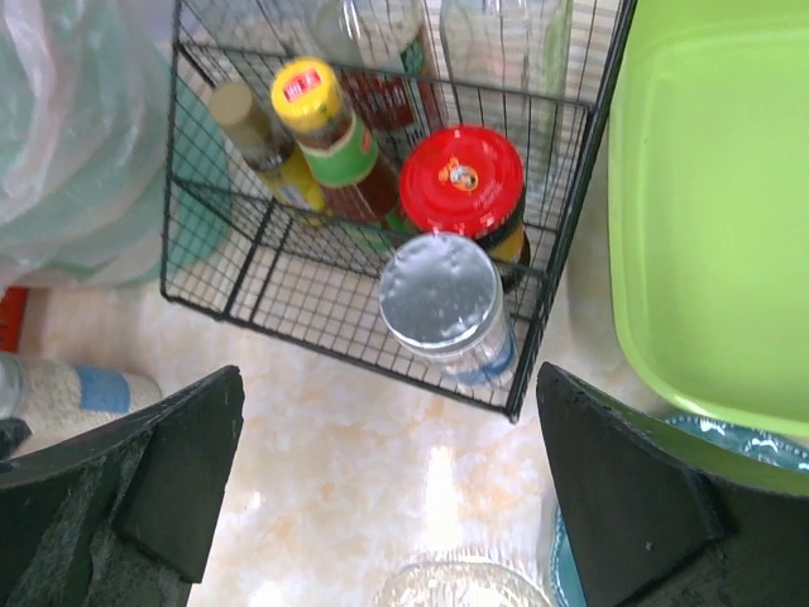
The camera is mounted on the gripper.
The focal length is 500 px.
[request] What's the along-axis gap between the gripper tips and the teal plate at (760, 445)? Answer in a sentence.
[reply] Looking down the gripper's axis, the fingertips are behind the teal plate by 5.8 centimetres.
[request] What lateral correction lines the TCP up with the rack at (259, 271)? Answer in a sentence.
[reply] The arm's lateral step to align the jaws with the rack at (259, 271) is 13.3 centimetres left.
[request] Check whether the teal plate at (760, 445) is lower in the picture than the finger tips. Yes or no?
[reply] Yes.
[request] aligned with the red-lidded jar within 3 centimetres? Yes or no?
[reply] no
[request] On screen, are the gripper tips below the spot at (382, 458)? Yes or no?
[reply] No.
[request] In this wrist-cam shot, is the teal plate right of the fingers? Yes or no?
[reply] yes
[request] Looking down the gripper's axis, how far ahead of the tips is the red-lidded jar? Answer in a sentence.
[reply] Moving straight along its axis, the tool tip reaches the level of the red-lidded jar after 13.5 centimetres.
